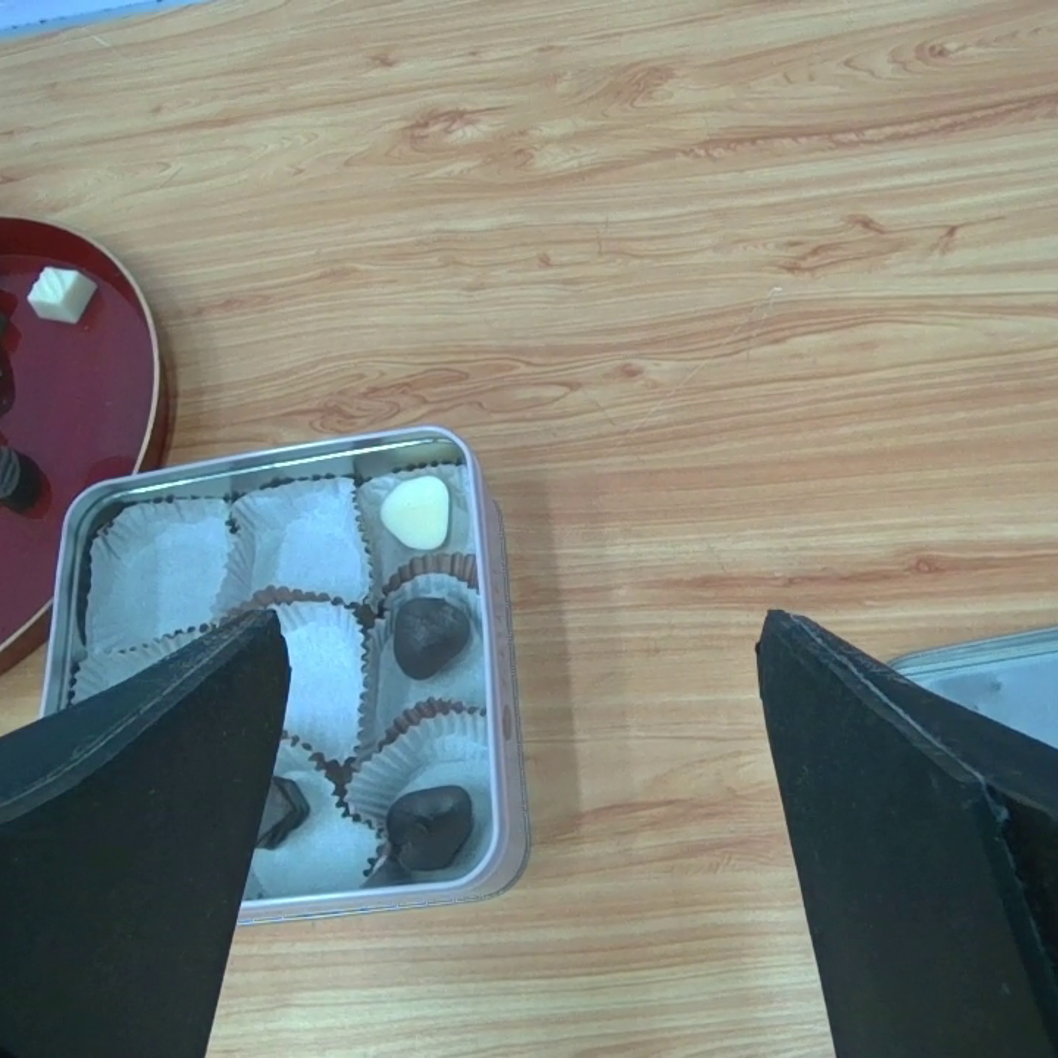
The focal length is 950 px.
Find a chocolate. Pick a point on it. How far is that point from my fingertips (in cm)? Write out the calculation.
Where the fingertips would meet: at (518, 635), depth: about 14.9 cm
Chocolate: at (426, 619), depth: about 39.2 cm
Ahead = object depth - fingertip depth = 39.2 - 14.9 = 24.3 cm
Right of the fingertips: about -3.9 cm
Down from the fingertips: about 2.2 cm
Distance = sqrt(ahead^2 + right^2 + down^2) = sqrt(24.3^2 + (-3.9)^2 + 2.2^2) = 24.7 cm
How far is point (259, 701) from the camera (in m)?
0.135
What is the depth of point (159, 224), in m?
0.554
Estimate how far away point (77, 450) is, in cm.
49.0
